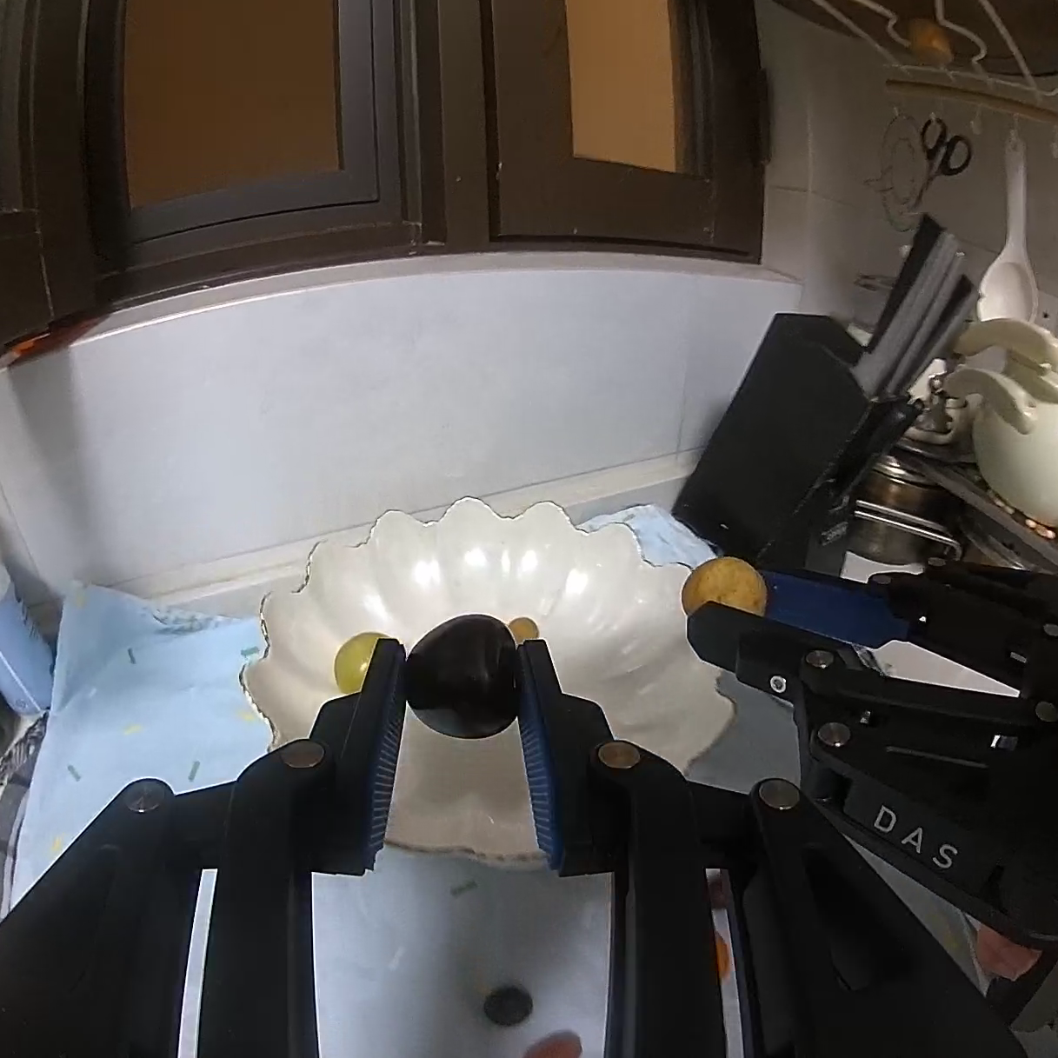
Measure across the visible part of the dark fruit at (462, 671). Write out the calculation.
Physical size ≈ 2.8 cm
Endpoints: (462, 615), (462, 737)
Apparent size = 737 - 615 = 122 px
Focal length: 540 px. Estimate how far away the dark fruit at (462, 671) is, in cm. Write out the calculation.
Depth = focal length * physical size / apparent size = 540 * 2.8 / 122 = 12.4 cm
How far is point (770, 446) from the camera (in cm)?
37.0
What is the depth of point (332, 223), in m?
0.416
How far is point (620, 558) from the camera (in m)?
0.374
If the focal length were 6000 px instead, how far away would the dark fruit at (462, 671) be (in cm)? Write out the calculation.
Depth = focal length * physical size / apparent size = 6000 * 2.8 / 122 = 137.7 cm
